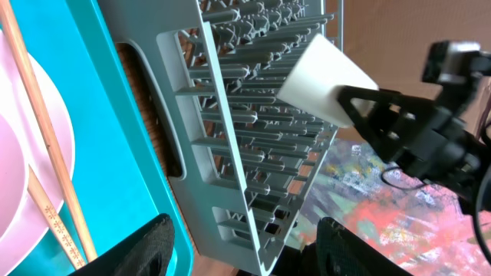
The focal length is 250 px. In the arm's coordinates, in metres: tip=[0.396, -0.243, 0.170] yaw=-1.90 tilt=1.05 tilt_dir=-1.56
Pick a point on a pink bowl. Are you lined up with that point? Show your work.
Pink bowl: at (12, 160)
Where the gripper would land, going straight down: (62, 167)
Gap right in the image ≈ -0.028 m
Gap up in the image ≈ 0.011 m
Image right, in the arm's axes = (cos(yaw), sin(yaw)) = (cos(-1.90), sin(-1.90)) = (-0.323, -0.946)
Image up, in the arm's axes = (-sin(yaw), cos(yaw)) = (0.946, -0.323)
Move = gap right * image right + gap up * image up = -0.028 * (-0.323, -0.946) + 0.011 * (0.946, -0.323) = (0.019, 0.023) m
New position = tip + move = (0.396, -0.243) + (0.019, 0.023) = (0.415, -0.220) m
Length of the move = sqrt(0.019^2 + 0.023^2) = 0.030 m
Lined up (within 0.02 m)? 0.030 >= 0.02, so no
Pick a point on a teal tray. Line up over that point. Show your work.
Teal tray: at (120, 183)
Where the gripper would land, going straight down: (62, 167)
Gap right in the image ≈ 0.059 m
Gap up in the image ≈ -0.036 m
Image right, in the arm's axes = (cos(yaw), sin(yaw)) = (cos(-1.90), sin(-1.90)) = (-0.323, -0.946)
Image up, in the arm's axes = (-sin(yaw), cos(yaw)) = (0.946, -0.323)
Move = gap right * image right + gap up * image up = 0.059 * (-0.323, -0.946) + (-0.036) * (0.946, -0.323) = (-0.053, -0.044) m
New position = tip + move = (0.396, -0.243) + (-0.053, -0.044) = (0.343, -0.287) m
Length of the move = sqrt((-0.053)^2 + (-0.044)^2) = 0.069 m
Lined up to begin with (within 0.02 m)? 0.069 >= 0.02, so no
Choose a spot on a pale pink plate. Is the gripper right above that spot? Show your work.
Pale pink plate: at (28, 230)
Where the gripper would land, going straight down: (62, 167)
Gap right in the image ≈ -0.020 m
Gap up in the image ≈ -0.042 m
Image right, in the arm's axes = (cos(yaw), sin(yaw)) = (cos(-1.90), sin(-1.90)) = (-0.323, -0.946)
Image up, in the arm's axes = (-sin(yaw), cos(yaw)) = (0.946, -0.323)
Move = gap right * image right + gap up * image up = -0.020 * (-0.323, -0.946) + (-0.042) * (0.946, -0.323) = (-0.033, 0.032) m
New position = tip + move = (0.396, -0.243) + (-0.033, 0.032) = (0.363, -0.211) m
Length of the move = sqrt((-0.033)^2 + 0.032^2) = 0.046 m
Lined up (within 0.02 m)? 0.046 >= 0.02, so no
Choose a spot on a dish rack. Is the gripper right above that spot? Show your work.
Dish rack: at (235, 149)
Where the gripper would land, going straight down: (62, 167)
Gap right in the image ≈ 0.114 m
Gap up in the image ≈ 0.001 m
Image right, in the arm's axes = (cos(yaw), sin(yaw)) = (cos(-1.90), sin(-1.90)) = (-0.323, -0.946)
Image up, in the arm's axes = (-sin(yaw), cos(yaw)) = (0.946, -0.323)
Move = gap right * image right + gap up * image up = 0.114 * (-0.323, -0.946) + 0.001 * (0.946, -0.323) = (-0.036, -0.108) m
New position = tip + move = (0.396, -0.243) + (-0.036, -0.108) = (0.360, -0.351) m
Length of the move = sqrt((-0.036)^2 + (-0.108)^2) = 0.114 m
Lined up (within 0.02 m)? 0.114 >= 0.02, so no
